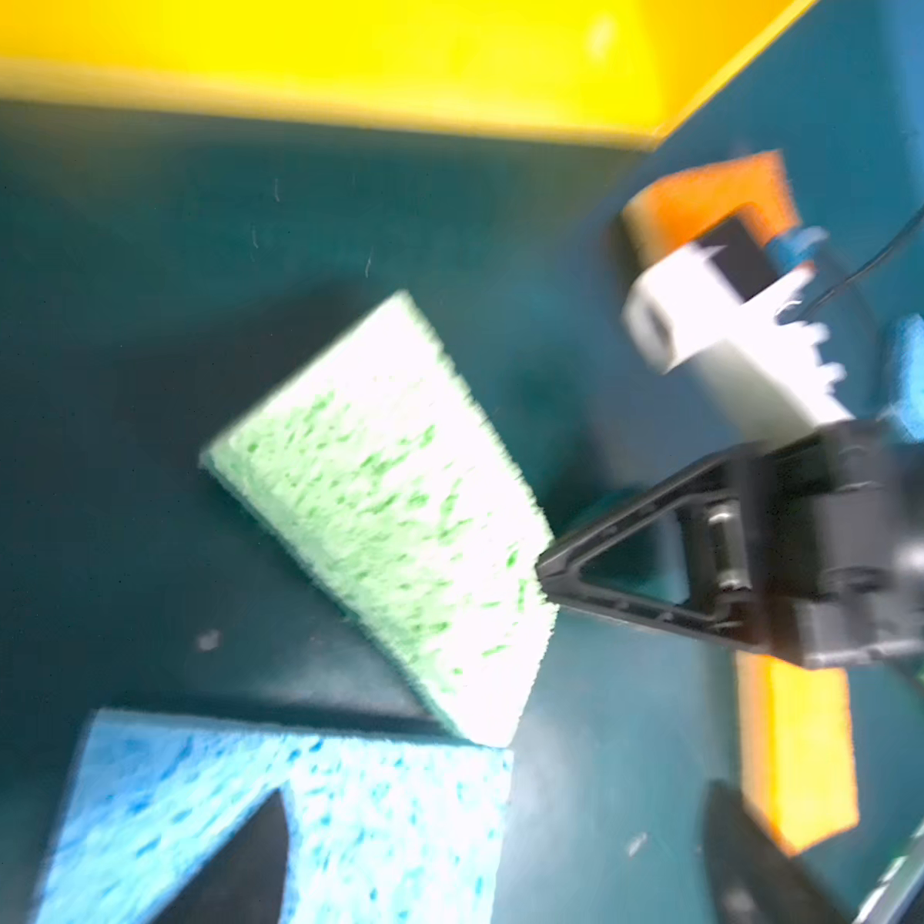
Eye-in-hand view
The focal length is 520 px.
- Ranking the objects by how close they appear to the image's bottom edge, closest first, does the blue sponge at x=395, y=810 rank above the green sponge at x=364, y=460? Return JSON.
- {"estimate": "yes"}
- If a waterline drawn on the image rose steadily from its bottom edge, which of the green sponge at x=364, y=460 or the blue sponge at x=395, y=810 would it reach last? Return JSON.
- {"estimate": "the green sponge"}
